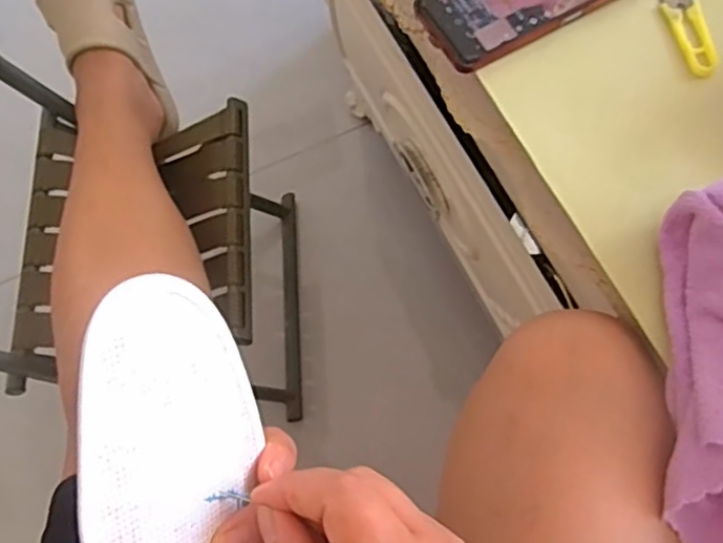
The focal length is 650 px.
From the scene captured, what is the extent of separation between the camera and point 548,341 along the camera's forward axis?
1.318ft

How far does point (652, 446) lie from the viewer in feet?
1.177

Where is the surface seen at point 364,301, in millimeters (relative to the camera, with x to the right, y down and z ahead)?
(9, 64, 1260)

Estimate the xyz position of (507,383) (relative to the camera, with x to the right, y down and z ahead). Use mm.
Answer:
(93, 72, 404)

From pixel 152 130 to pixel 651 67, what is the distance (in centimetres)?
57.4

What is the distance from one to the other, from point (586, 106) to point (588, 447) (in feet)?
0.799

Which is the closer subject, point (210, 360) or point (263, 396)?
point (210, 360)

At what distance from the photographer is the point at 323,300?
4.074 feet

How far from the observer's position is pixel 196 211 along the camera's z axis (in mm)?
734

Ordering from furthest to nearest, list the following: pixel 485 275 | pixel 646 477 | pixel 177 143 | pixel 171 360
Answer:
pixel 177 143, pixel 485 275, pixel 646 477, pixel 171 360

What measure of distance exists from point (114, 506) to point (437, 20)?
1.325 feet

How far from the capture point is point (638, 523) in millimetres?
350

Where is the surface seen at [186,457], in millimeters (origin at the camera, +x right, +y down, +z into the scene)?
(-64, 69, 240)

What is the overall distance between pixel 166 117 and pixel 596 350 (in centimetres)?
64.8

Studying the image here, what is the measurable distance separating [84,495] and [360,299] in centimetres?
105.7

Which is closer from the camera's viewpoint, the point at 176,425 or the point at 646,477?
the point at 176,425

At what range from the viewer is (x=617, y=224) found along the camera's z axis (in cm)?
42.1

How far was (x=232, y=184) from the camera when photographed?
0.735 m

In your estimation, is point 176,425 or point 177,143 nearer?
point 176,425

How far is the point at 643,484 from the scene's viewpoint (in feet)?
1.163

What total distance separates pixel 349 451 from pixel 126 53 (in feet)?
2.343

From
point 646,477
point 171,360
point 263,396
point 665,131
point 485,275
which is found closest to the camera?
point 171,360

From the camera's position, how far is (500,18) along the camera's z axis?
19.13 inches
